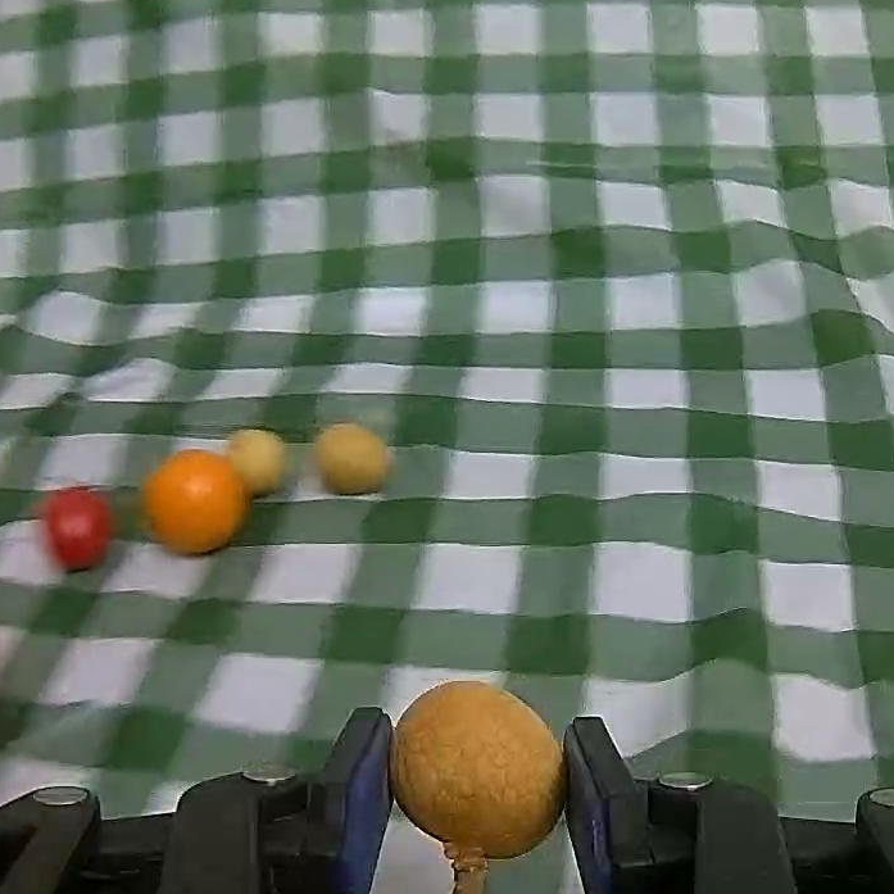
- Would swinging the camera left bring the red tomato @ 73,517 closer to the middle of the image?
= yes
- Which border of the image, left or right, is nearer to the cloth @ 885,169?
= right
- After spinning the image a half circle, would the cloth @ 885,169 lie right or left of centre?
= left
